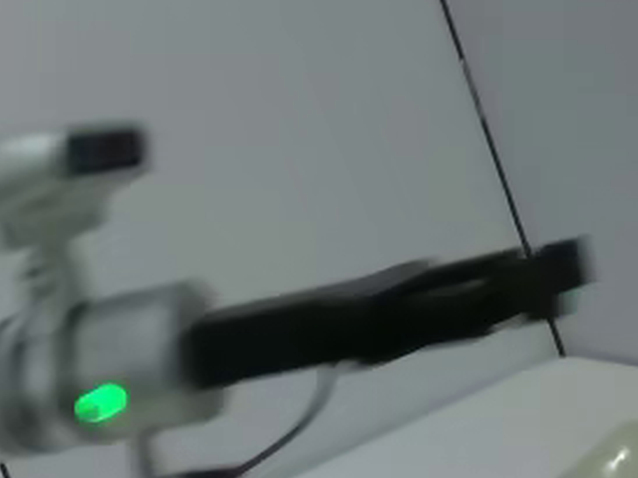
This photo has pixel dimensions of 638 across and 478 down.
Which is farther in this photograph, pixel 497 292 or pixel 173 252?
pixel 173 252

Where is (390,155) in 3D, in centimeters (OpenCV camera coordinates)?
(5.0, -5.9, 99.0)

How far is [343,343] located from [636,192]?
1.307 ft

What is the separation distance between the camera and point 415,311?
53.0cm

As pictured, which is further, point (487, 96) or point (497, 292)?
point (487, 96)

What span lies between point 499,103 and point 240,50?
18.6 centimetres

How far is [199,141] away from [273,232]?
0.267ft

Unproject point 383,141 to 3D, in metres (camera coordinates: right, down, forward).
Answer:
(0.045, -0.069, 0.988)

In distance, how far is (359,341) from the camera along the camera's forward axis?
0.531 metres

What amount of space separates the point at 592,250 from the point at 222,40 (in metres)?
0.286

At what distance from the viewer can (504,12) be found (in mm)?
938

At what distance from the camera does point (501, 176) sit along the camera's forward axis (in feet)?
3.339

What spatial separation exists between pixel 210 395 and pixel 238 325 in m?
0.032

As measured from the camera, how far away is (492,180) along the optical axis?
1.017m

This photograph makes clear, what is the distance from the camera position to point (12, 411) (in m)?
0.563

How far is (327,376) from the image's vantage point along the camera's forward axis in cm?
96.6

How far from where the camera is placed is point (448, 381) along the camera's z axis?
1015mm

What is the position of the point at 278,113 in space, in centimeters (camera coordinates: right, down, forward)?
(-2.8, -8.6, 96.1)

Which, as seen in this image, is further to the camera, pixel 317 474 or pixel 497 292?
pixel 317 474

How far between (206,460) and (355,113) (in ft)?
0.850

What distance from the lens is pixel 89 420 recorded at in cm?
55.4
